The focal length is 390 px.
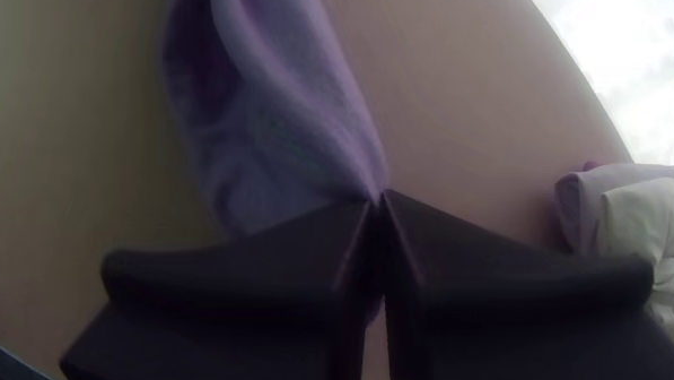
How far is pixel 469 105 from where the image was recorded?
1.078ft

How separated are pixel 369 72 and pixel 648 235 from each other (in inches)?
10.65

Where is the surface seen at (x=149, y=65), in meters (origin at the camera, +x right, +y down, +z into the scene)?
(-0.134, -0.080, 0.241)

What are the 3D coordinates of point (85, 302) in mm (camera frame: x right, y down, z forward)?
(-156, 79, 199)

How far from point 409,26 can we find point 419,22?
0.015 m

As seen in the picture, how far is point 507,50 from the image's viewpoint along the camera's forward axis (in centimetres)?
36.7

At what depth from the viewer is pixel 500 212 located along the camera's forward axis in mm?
314

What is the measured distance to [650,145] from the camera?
0.548 m

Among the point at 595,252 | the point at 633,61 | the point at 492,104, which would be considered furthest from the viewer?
the point at 633,61

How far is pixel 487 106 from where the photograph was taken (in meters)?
0.336

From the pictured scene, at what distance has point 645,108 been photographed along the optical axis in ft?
1.724

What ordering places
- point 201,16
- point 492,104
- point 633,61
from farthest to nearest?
1. point 633,61
2. point 492,104
3. point 201,16

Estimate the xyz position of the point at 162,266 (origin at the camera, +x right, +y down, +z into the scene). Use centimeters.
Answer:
(-2.2, 1.0, 4.4)

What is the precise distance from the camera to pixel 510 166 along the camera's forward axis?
1.080ft

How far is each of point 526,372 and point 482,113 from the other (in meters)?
0.330

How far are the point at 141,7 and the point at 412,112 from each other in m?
0.233

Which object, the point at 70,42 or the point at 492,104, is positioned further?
the point at 492,104

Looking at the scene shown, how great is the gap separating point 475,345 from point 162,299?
3.7 centimetres

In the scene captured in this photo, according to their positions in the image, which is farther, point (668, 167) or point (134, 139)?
point (668, 167)

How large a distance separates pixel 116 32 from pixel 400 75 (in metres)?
0.231

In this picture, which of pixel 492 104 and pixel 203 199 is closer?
pixel 203 199

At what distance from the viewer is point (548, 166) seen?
0.347 meters

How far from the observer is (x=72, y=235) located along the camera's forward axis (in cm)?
20.4
